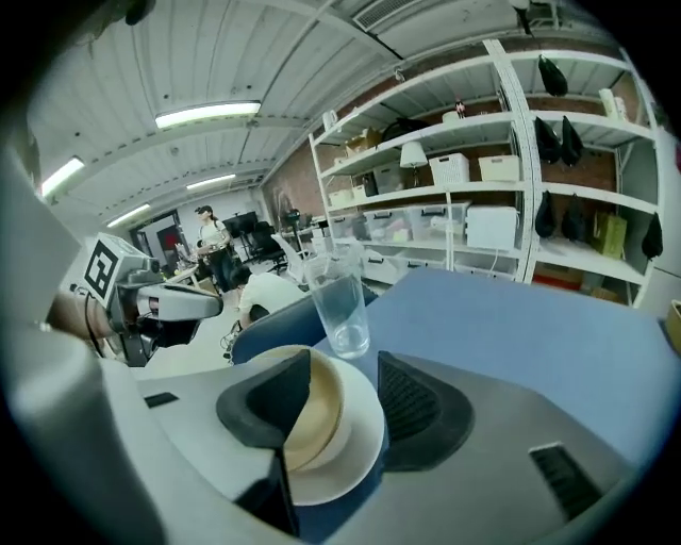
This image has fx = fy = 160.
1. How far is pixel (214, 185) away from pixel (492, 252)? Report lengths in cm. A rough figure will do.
About 588 centimetres
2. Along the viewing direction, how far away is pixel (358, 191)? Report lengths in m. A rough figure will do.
About 1.61 metres
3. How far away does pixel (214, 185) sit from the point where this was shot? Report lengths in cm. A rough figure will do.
About 351 centimetres
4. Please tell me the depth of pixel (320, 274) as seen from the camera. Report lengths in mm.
About 155 millimetres
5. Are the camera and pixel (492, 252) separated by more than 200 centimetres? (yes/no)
No
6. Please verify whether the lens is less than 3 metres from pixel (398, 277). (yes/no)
Yes
